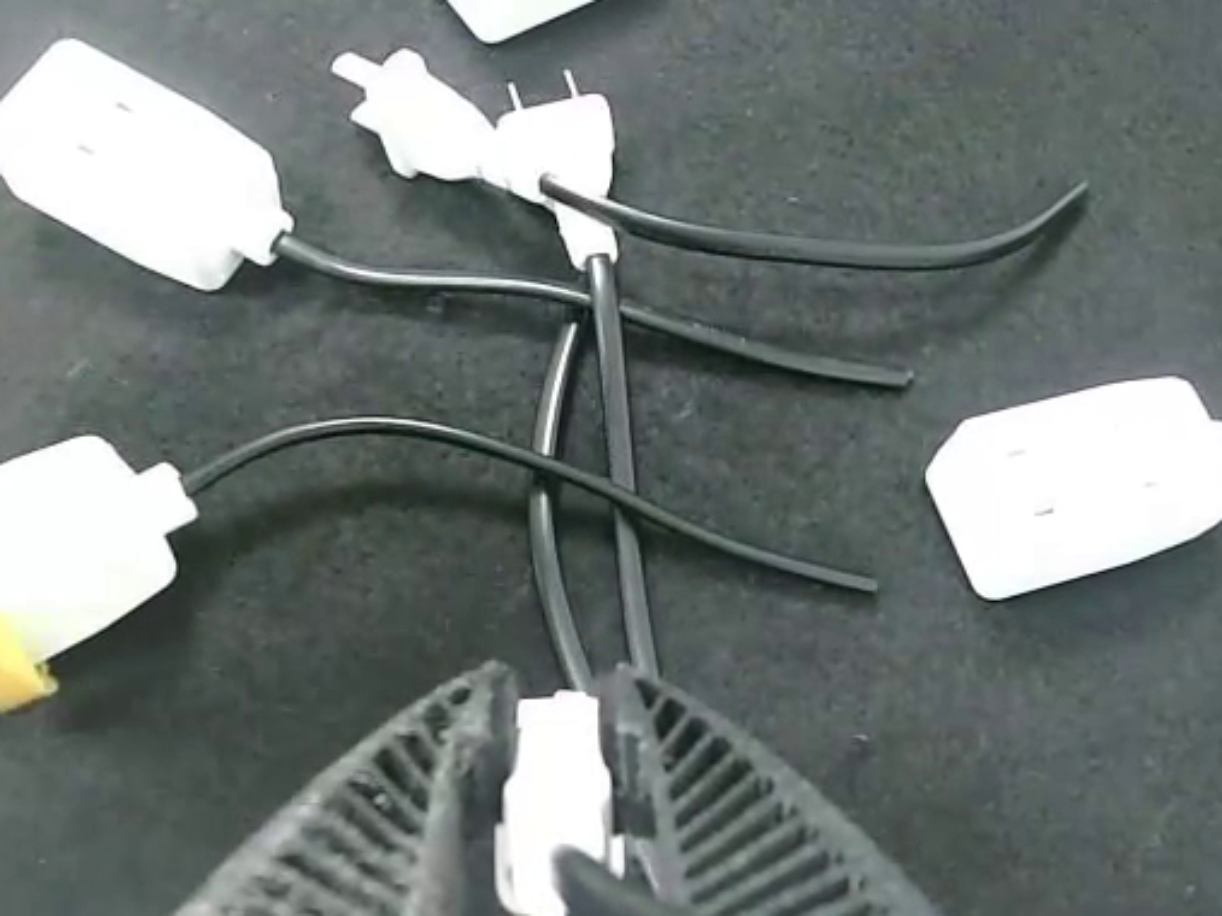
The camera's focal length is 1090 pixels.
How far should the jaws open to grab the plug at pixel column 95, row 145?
Around 0.033 m.
